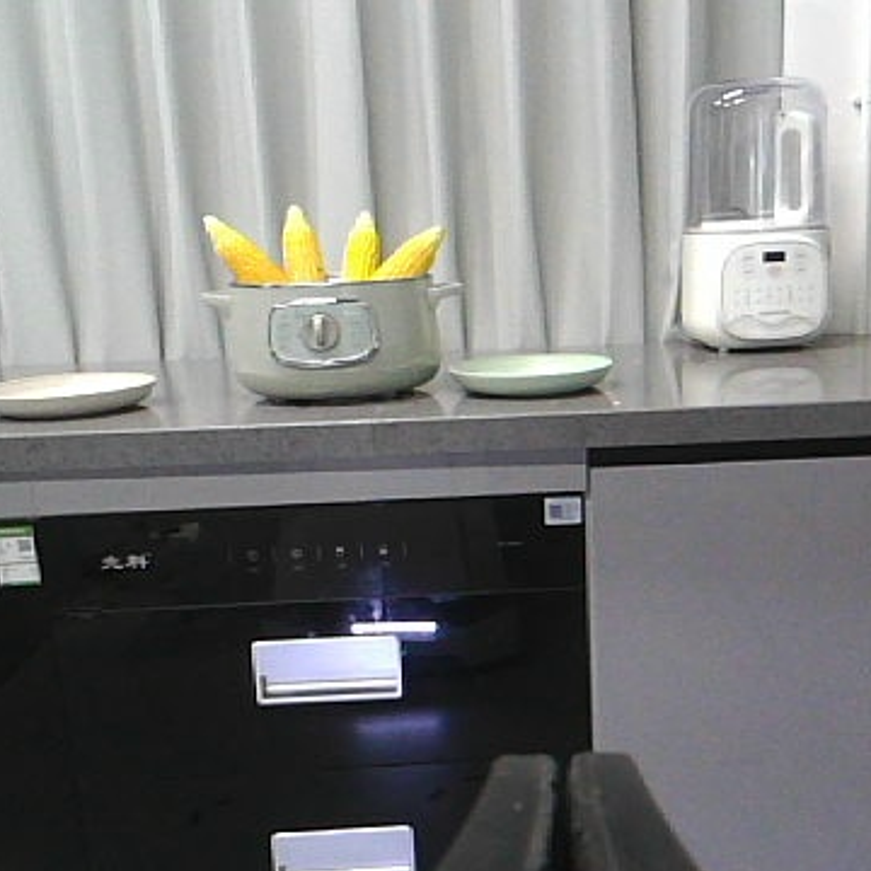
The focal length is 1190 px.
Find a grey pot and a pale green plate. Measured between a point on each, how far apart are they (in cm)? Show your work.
Grey pot: pixel (327, 339), depth ≈ 132.1 cm
Pale green plate: pixel (531, 373), depth ≈ 136.4 cm
Gap across the image ≈ 22.5 cm
Depth gap = 136.4 - 132.1 = 4.3 cm
Straight-line distance = √(gap across the image² + depth gap²) = √(22.5² + 4.3²) = 22.9 cm
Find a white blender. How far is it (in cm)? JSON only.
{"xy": [758, 218], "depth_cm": 170.4}
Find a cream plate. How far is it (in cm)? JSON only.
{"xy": [66, 395], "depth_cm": 132.7}
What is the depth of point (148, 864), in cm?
139.8
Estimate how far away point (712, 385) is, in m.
1.413
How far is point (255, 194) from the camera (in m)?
1.789
